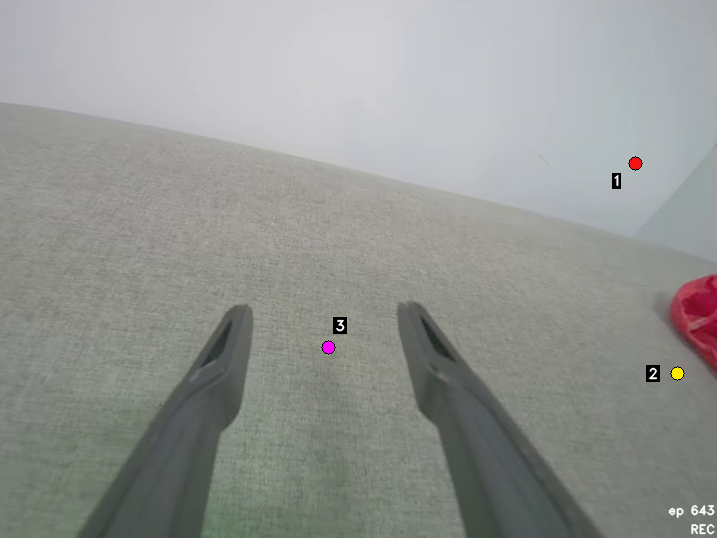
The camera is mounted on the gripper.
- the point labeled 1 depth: 59cm
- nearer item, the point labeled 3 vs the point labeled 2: the point labeled 3
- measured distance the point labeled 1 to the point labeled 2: 48cm
